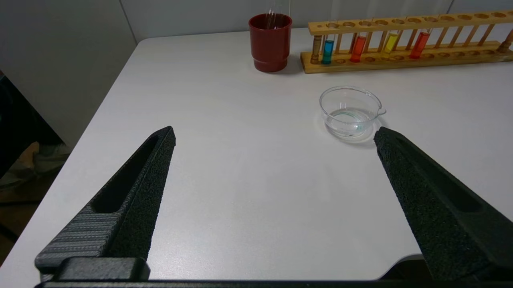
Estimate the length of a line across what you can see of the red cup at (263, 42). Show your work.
Real span ≈ 7.4 cm
Edges: (250, 42), (289, 42)
Span in the image = 289 − 250 = 39 px
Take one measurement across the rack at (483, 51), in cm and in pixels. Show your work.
Real span ≈ 9.5 cm
Edges: (405, 18), (408, 67)
Span in the image = √((408 − 405)² + (67 − 18)²) = 49 px
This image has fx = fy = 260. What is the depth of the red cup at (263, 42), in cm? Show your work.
Depth = focal length × real span / span in the image = 260 × 7.4 / 39 = 49.3 cm
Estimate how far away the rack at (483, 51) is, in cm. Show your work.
Depth = focal length × real span / span in the image = 260 × 9.5 / 49 = 50.4 cm
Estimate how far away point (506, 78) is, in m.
0.467
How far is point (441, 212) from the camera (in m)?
0.077
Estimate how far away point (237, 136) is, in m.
0.399
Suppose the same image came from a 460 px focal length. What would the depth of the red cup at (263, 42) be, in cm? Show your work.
Depth = focal length × real span / span in the image = 460 × 7.4 / 39 = 87.3 cm
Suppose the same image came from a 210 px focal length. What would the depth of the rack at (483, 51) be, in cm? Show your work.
Depth = focal length × real span / span in the image = 210 × 9.5 / 49 = 40.7 cm
